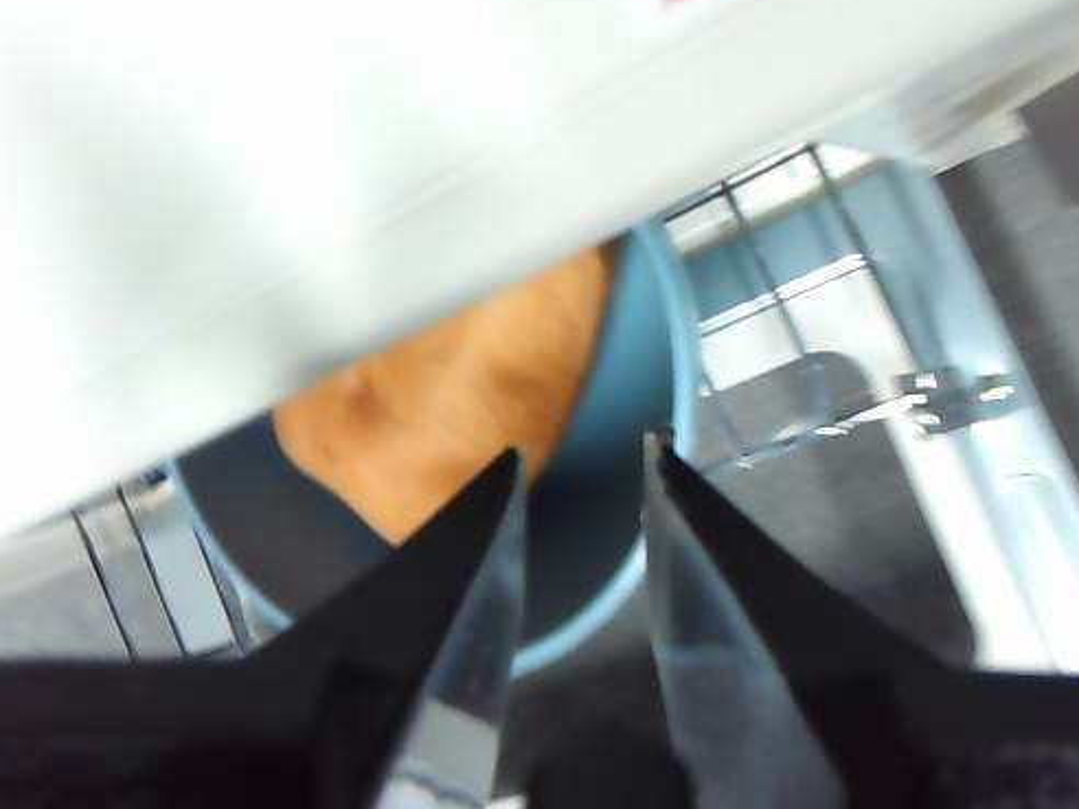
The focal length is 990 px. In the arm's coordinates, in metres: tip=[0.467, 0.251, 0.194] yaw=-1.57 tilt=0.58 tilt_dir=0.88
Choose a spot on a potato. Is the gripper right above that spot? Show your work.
Potato: at (461, 393)
Spot straight below the gripper: (697, 428)
Offset right in the picture ≈ -0.040 m
Offset up in the picture ≈ 0.004 m
Picture right, in the arm's axes = (cos(yaw), sin(yaw)) = (cos(-1.57), sin(-1.57)) = (0.001, -1.000)
Picture up, in the arm's axes = (-sin(yaw), cos(yaw)) = (1.000, 0.001)
Move = offset right * picture right + offset up * picture up = -0.040 * (0.001, -1.000) + 0.004 * (1.000, 0.001) = (0.004, 0.040) m
New position = tip + move = (0.467, 0.251) + (0.004, 0.040) = (0.471, 0.291) m
Length of the move = sqrt(0.004^2 + 0.040^2) = 0.040 m
Lined up (within 0.02 m)? 0.040 >= 0.02, so no
